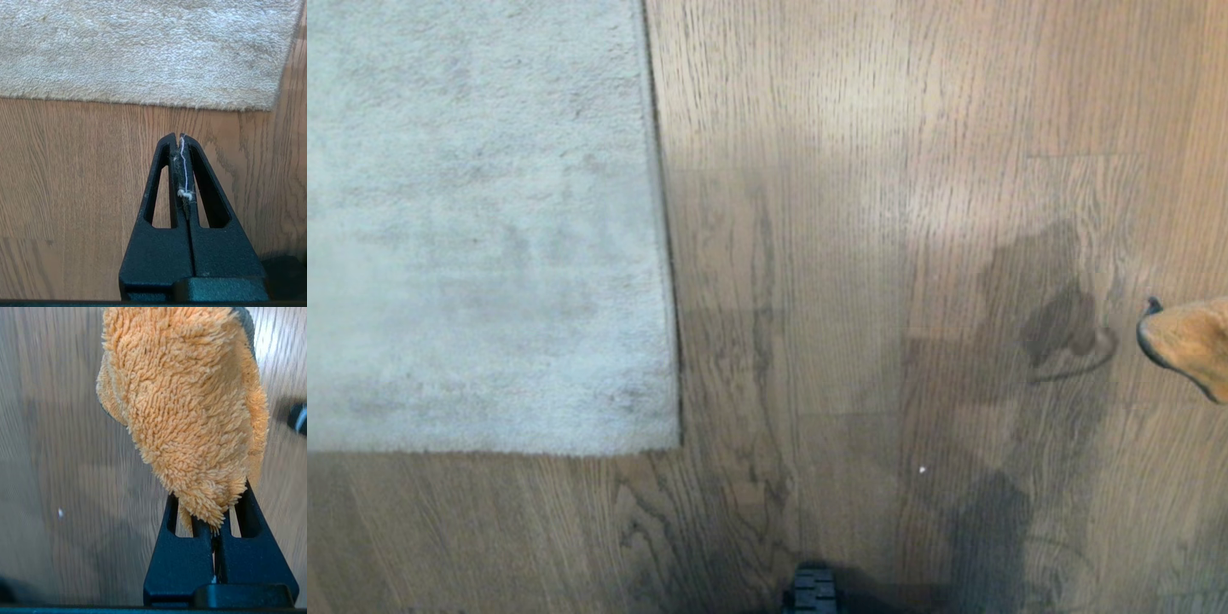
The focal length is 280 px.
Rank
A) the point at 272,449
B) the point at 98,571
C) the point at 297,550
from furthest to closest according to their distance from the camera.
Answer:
1. the point at 98,571
2. the point at 297,550
3. the point at 272,449

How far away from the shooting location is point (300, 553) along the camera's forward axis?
0.432 meters

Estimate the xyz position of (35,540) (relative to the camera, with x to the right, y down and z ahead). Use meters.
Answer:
(-0.195, 0.132, 0.473)

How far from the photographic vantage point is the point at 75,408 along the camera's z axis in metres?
0.376

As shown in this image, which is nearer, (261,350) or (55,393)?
(261,350)

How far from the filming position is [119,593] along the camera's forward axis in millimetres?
501

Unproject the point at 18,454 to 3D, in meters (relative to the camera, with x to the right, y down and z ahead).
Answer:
(-0.193, -0.008, 0.413)

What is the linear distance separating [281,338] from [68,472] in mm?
337

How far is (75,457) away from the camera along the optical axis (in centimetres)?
40.4

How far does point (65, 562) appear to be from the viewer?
1.594 ft

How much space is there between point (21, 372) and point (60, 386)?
50 mm

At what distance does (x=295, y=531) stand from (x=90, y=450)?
34.0 cm

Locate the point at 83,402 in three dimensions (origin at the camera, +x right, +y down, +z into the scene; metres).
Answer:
(-0.091, -0.076, 0.371)

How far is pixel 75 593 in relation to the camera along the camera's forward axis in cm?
51.3

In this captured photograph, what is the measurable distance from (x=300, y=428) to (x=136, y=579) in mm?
365

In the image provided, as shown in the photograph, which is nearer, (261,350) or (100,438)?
(261,350)

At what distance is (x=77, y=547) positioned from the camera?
1.539ft

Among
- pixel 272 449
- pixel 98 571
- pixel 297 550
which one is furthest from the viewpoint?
pixel 98 571

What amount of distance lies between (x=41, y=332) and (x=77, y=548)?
325 millimetres

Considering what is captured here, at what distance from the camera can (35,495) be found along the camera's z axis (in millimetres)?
438

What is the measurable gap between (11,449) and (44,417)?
0.075 m

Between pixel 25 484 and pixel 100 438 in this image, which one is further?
pixel 25 484

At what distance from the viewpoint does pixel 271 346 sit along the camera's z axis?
319 millimetres
